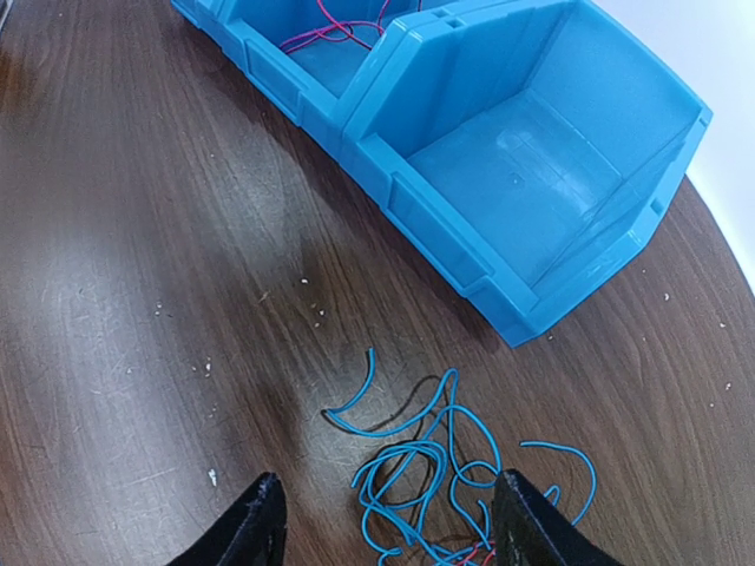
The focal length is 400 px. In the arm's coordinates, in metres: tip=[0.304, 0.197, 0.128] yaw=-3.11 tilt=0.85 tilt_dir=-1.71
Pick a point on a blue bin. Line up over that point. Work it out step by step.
Blue bin: pixel (514, 130)
Going straight down, the gripper lands at: (347, 470)
Error right in the image ≈ 0.131 m
Error up in the image ≈ 0.253 m
Image right, in the arm's axes = (cos(yaw), sin(yaw)) = (cos(-3.11), sin(-3.11)) = (-1.000, -0.032)
Image up, in the arm's axes = (-sin(yaw), cos(yaw)) = (0.032, -1.000)
Move = error right · image right + error up · image up = 0.131 · (-1.000, -0.032) + 0.253 · (0.032, -1.000) = (-0.123, -0.257) m
Target = tip + move = (0.304, 0.197) + (-0.123, -0.257) = (0.181, -0.060) m
Distance to move = √((-0.123)² + (-0.257)²) = 0.285 m
Already lined up (within 0.02 m)? 0.285 ≥ 0.02, so no
